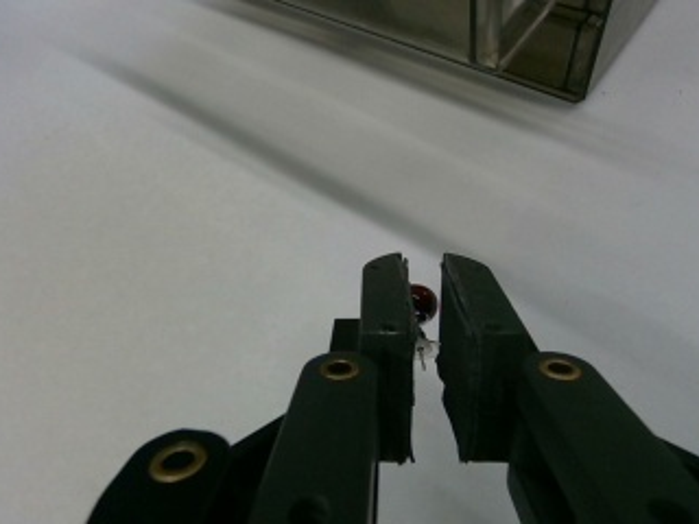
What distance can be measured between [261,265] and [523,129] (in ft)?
0.386

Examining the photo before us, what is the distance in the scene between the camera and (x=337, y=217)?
0.185 meters

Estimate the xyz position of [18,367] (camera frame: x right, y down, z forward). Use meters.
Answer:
(-0.119, 0.038, 0.179)

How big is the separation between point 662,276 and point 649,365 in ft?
0.104

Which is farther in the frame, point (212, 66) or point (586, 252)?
point (212, 66)

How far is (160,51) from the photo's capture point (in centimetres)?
26.9

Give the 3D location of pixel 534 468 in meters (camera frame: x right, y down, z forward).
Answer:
(0.025, 0.028, 0.062)

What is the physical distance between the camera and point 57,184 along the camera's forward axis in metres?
0.227

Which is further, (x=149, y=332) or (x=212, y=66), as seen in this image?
(x=212, y=66)

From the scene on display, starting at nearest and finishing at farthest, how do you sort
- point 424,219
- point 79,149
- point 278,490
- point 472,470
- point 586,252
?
point 278,490
point 472,470
point 586,252
point 424,219
point 79,149

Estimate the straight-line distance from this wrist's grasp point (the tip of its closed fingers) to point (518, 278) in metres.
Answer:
0.060

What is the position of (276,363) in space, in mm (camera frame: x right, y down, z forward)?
(-24, 33, 159)

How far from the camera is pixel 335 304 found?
0.165m

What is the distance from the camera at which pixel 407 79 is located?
218 mm

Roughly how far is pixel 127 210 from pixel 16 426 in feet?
0.296

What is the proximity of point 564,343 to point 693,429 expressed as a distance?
39 mm

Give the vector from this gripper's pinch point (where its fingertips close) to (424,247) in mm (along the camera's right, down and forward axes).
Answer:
(11, -12, 58)

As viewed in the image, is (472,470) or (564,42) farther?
(564,42)

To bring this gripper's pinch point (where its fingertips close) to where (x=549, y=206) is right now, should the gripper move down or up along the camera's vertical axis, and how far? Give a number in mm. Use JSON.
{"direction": "up", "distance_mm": 27}

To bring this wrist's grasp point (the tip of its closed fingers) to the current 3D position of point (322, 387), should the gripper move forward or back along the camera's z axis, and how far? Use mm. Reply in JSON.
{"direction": "back", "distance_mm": 52}

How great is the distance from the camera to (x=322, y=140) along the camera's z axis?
208 millimetres

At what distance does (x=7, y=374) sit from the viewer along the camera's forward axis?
17.8cm

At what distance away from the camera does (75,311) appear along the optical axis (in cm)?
18.7

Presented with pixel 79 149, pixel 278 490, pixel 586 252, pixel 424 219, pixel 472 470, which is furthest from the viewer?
pixel 79 149

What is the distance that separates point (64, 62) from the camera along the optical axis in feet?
0.926

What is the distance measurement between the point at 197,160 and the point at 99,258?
0.191 feet

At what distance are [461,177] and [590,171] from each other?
0.157 feet
